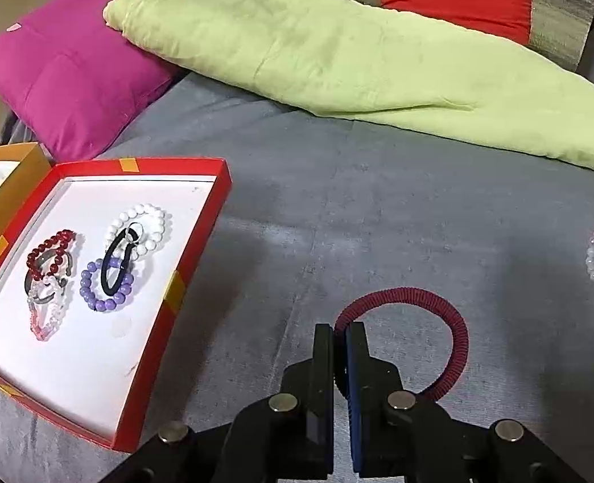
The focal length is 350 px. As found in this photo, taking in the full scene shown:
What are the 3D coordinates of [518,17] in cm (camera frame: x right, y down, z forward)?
(53.3, -56.6, 60.5)

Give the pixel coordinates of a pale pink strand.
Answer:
[49, 327]

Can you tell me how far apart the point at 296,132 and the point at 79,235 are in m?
0.282

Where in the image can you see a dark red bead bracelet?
[49, 249]

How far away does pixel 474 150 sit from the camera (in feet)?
1.280

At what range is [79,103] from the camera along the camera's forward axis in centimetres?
40.0

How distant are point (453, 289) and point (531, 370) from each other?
94 millimetres

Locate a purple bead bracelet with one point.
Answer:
(98, 294)

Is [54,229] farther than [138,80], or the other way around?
[138,80]

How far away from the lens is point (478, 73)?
40.5 centimetres

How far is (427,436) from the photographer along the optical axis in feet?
0.208

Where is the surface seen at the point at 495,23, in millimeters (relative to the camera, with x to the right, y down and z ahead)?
(469, -540, 629)

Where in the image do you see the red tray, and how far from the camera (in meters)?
(132, 318), 0.252 meters

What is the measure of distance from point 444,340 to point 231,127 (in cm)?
35.6

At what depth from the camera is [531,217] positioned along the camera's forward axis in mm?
309

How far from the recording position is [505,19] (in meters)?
0.615

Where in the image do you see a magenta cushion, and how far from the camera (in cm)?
(66, 81), 39.2 cm

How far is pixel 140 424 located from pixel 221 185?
21.5cm

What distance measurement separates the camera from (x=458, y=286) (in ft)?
0.859

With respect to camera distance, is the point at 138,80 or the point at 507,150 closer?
the point at 507,150

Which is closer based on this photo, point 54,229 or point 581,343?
point 581,343

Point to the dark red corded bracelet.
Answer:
[454,323]

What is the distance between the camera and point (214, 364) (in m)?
0.233
